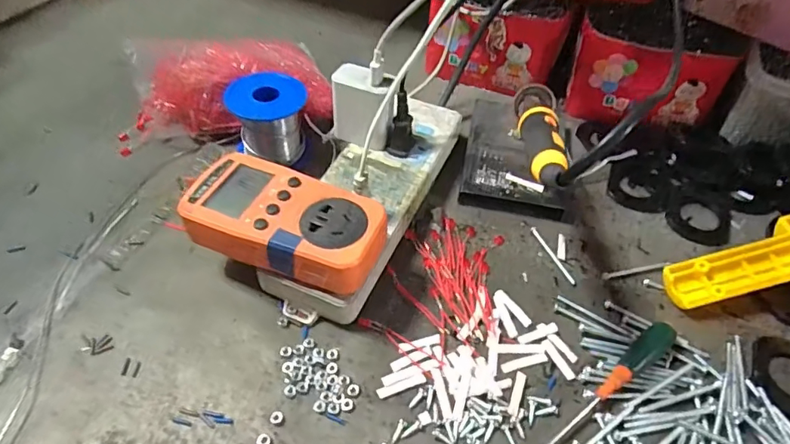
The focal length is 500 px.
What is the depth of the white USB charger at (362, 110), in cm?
40.0
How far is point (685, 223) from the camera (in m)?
0.416
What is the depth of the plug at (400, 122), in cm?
39.5
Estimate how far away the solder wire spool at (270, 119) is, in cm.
43.2
